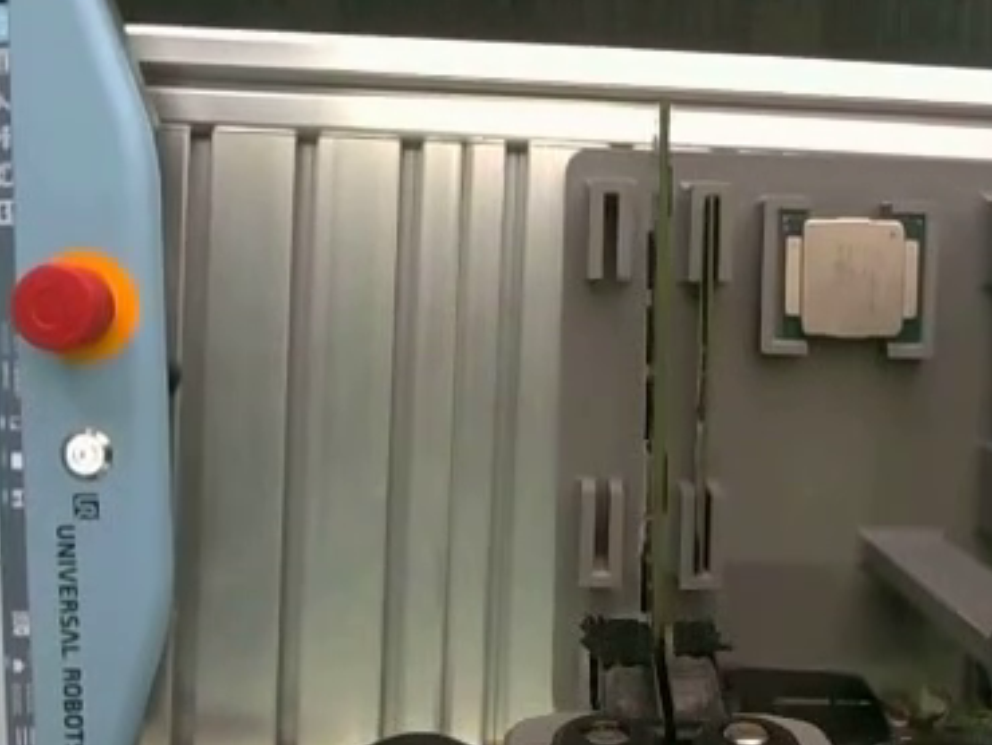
What would you say the width of the red button at pixel (65, 304) is? Measure in inches. Format: JSON
=> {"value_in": 1.2}
Estimate how far from the lens the red button at pixel (65, 304) is. Measure in inches. Format: JSON
=> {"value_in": 13.1}
